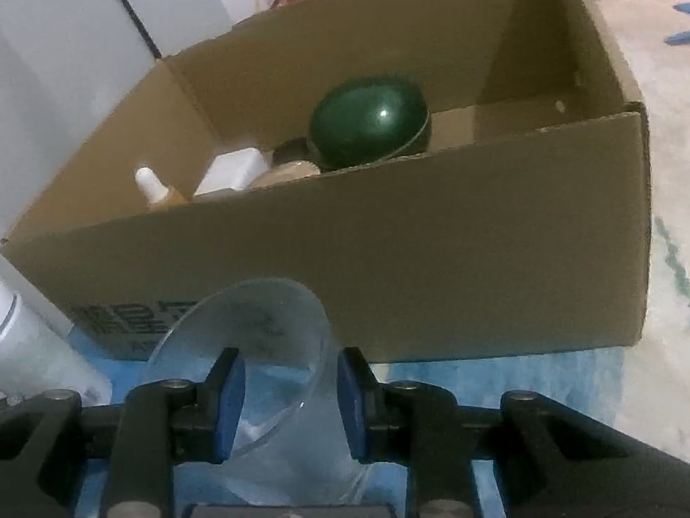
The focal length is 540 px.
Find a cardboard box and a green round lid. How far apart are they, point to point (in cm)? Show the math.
Cardboard box: pixel (508, 240), depth ≈ 16.9 cm
Green round lid: pixel (368, 120), depth ≈ 31.7 cm
Gap in the image plane ≈ 7.5 cm
Depth gap = 31.7 - 16.9 = 14.8 cm
Straight-line distance = √(gap in the image plane² + depth gap²) = √(7.5² + 14.8²) = 16.6 cm
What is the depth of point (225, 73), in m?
0.41
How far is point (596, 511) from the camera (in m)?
0.05
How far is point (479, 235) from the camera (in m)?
0.17
